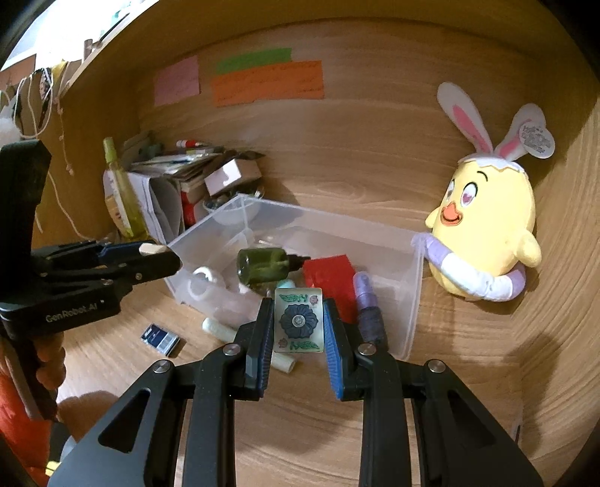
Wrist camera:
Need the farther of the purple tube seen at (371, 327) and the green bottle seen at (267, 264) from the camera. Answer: The green bottle is further.
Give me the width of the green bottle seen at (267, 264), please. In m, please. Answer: I'd put it at 0.039 m.
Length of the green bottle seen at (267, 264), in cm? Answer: 9.1 cm, roughly.
